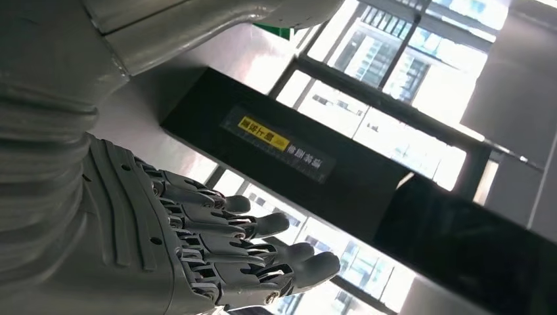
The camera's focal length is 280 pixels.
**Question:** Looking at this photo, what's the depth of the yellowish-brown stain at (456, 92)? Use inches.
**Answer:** no yellowish-brown stain visible

